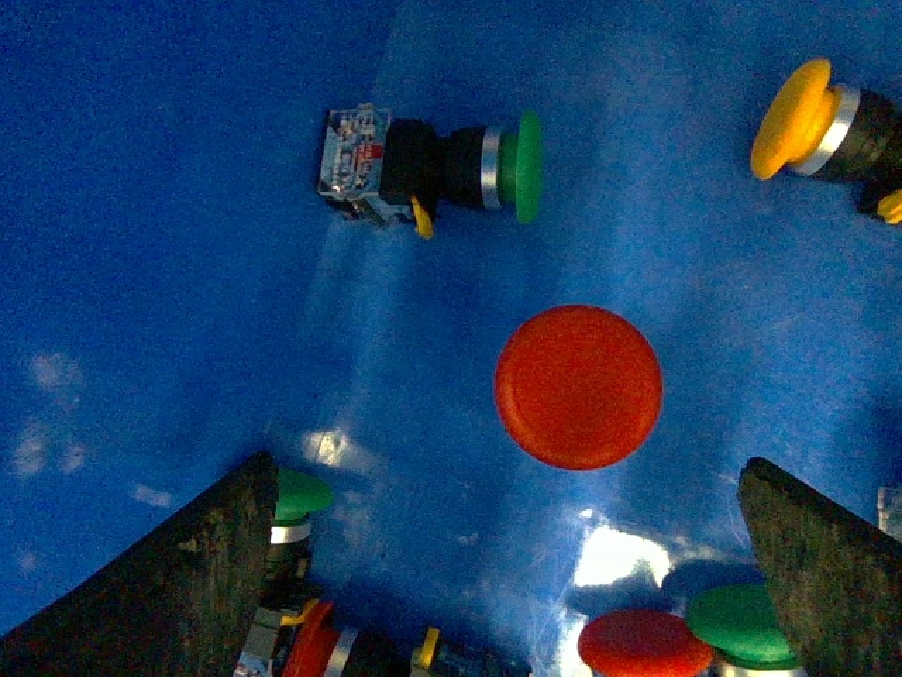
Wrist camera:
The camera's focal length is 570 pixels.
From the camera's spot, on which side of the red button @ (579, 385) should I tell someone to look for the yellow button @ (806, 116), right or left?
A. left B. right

B

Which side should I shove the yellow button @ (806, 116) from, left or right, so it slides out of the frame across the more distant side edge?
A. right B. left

A

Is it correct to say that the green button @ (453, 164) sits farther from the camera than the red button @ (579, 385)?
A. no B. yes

B

